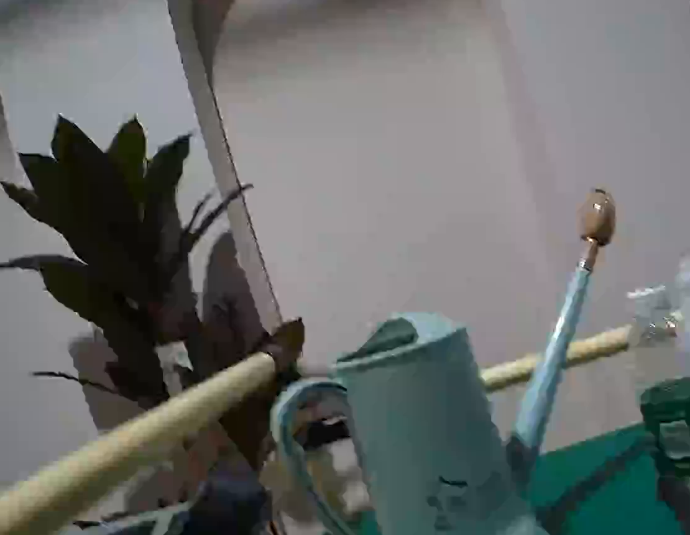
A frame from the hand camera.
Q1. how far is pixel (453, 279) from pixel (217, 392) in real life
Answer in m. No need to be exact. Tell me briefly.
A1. Just about 1.3 m.

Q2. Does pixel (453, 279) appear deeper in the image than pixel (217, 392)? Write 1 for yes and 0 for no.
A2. 1

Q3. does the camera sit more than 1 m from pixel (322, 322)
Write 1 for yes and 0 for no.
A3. 1

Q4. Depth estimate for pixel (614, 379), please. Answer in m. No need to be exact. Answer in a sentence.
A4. It's roughly 1.5 m from the lens.

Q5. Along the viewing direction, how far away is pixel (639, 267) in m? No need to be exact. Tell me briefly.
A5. 1.4 m.

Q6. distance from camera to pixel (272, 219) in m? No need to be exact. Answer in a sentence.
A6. It's about 1.7 m away.

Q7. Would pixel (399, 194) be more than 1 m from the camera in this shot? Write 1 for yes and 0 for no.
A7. 1

